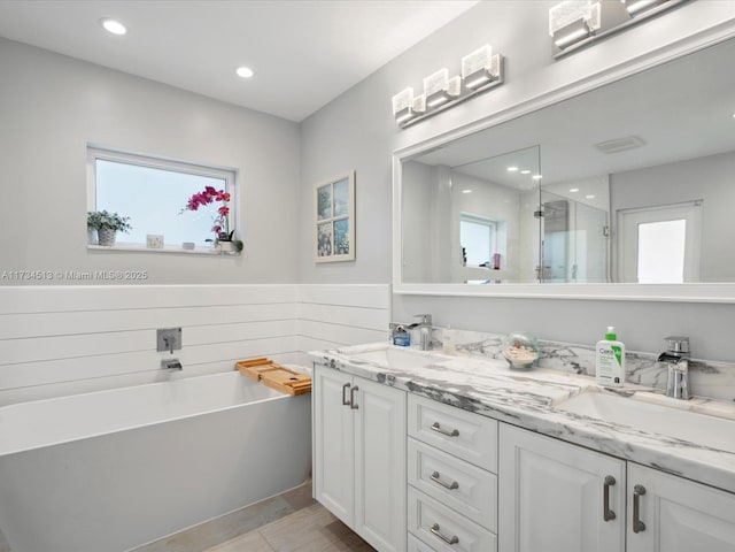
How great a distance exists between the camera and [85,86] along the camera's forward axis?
7.72ft

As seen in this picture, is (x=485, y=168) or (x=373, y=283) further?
(x=373, y=283)

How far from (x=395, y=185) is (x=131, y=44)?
1.68 m

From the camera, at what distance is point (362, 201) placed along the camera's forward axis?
255cm

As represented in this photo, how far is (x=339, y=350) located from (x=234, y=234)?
1.47 meters

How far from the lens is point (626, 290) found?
1343 mm

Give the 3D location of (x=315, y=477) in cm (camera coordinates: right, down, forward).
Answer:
(-26, 102, 197)

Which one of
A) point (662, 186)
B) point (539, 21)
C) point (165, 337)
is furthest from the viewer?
point (165, 337)

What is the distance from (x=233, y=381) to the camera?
279 cm

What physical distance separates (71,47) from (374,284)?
2210 millimetres

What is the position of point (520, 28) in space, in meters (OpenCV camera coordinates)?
(0.65, -1.05, 1.65)

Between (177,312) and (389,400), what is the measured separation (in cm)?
177

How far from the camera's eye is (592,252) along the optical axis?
1432 mm

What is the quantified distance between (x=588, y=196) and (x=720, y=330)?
0.58 metres

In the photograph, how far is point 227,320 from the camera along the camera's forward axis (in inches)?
111

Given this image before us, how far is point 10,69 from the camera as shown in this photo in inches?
84.5

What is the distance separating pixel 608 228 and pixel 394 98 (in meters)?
1.37

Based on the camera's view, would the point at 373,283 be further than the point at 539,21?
Yes

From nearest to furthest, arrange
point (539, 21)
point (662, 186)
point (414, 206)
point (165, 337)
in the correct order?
point (662, 186)
point (539, 21)
point (414, 206)
point (165, 337)

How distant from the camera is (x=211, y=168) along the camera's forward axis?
295 centimetres

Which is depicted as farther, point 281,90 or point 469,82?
point 281,90

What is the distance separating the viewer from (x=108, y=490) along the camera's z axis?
1.76 meters

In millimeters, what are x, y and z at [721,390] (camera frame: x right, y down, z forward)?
(1062, 342, 1163)
